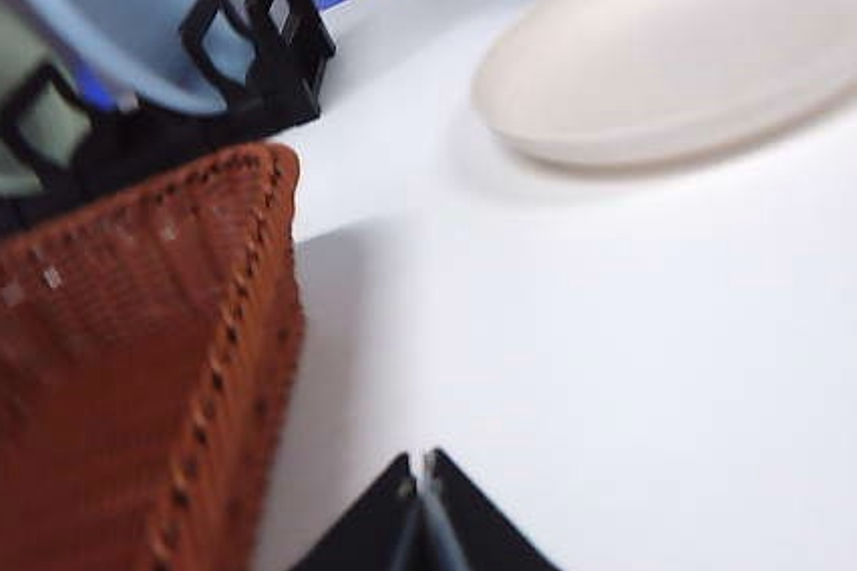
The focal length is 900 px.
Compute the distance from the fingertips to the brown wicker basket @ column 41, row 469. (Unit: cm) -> The gap is 28.3 cm.
